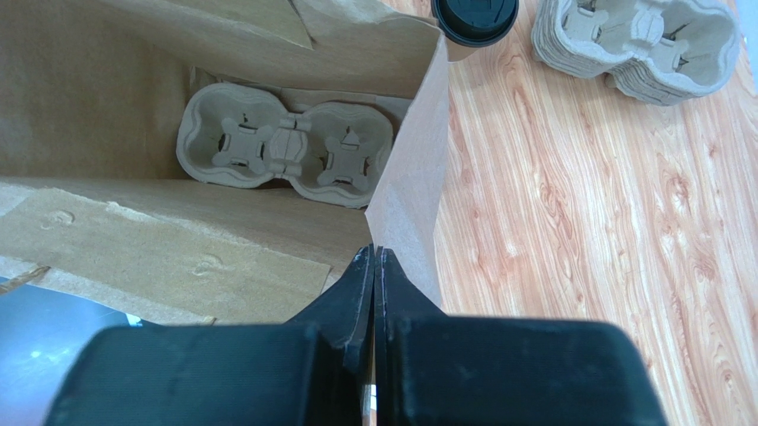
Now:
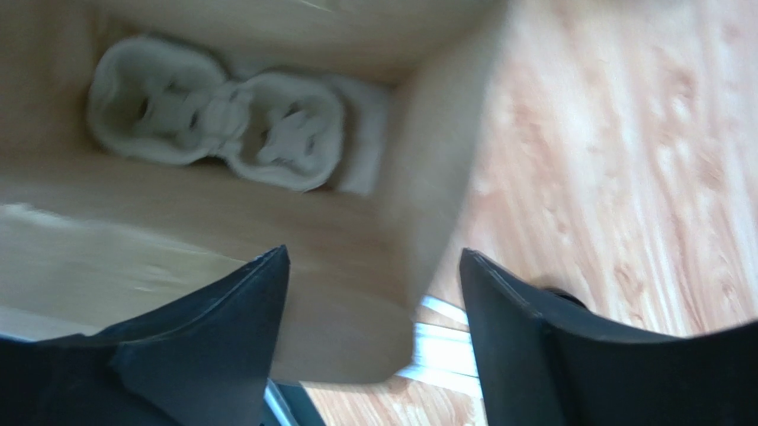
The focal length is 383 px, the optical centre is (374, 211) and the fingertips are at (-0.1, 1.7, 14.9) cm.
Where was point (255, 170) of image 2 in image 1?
[314, 190]
